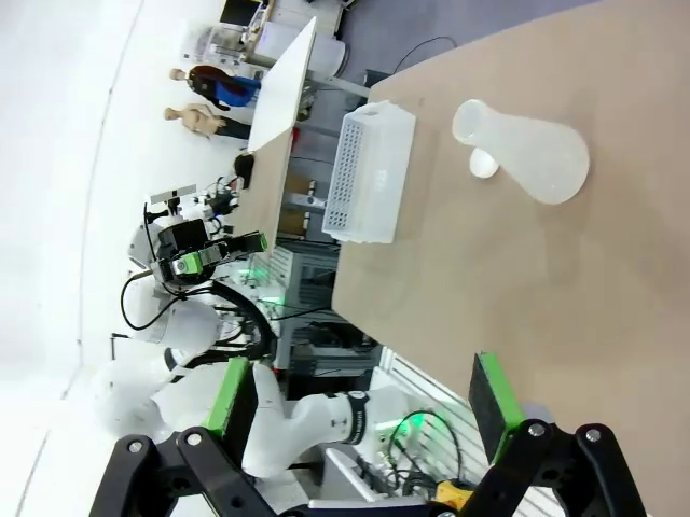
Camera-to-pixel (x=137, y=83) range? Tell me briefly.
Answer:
Roughly 3.40m.
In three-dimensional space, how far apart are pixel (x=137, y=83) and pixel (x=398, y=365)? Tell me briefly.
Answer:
Roughly 4.04m.
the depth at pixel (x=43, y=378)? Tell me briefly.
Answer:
Estimated at 3.34m.
